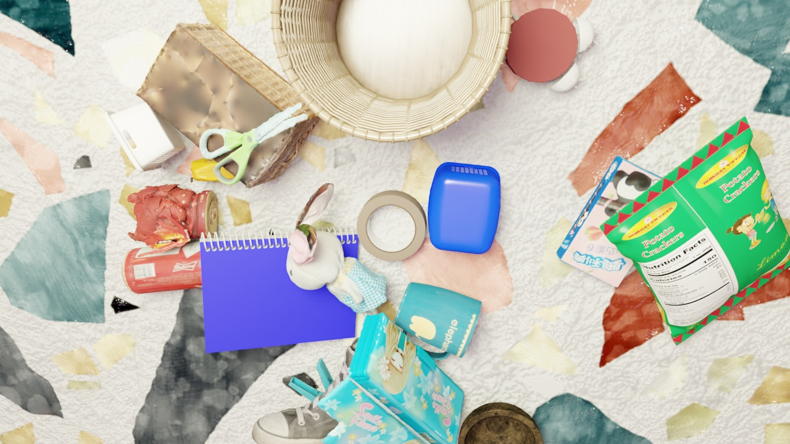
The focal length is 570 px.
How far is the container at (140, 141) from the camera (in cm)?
72.9
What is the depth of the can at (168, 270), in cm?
80.5
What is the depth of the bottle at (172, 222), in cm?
76.8
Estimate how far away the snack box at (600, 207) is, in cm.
74.1
